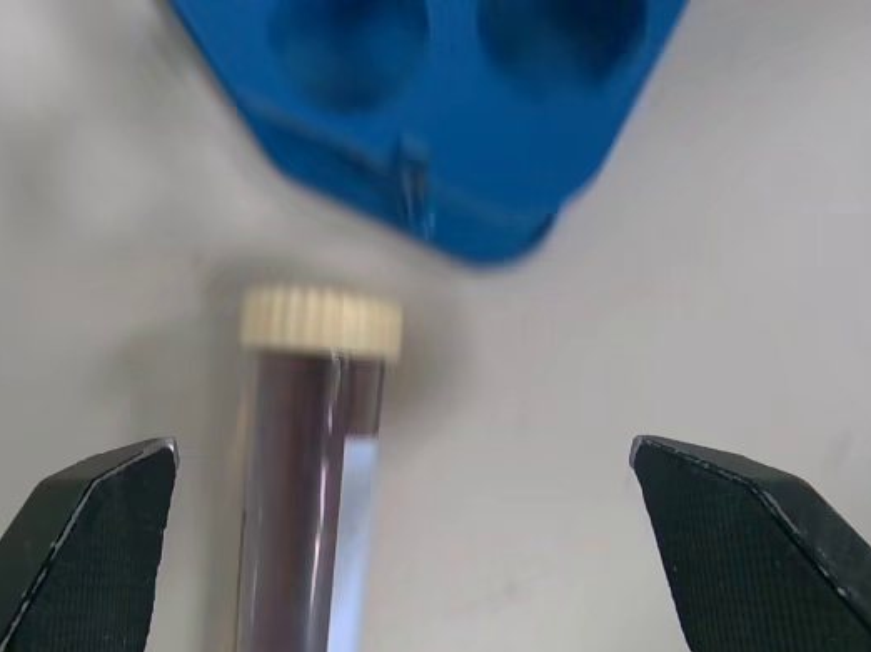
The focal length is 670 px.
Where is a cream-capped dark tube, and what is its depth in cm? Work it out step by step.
Pixel: (319, 346)
Edges: (242, 538), (368, 550)
Size in the image = sqrt((368 - 242)^2 + (550 - 538)^2) = 127 px
Actual size: about 2.7 cm
Depth = focal length * actual size / size in the image = 670 * 2.7 / 127 = 14.2 cm
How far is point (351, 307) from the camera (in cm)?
13.3
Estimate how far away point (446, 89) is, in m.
0.119
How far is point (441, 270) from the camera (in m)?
0.157
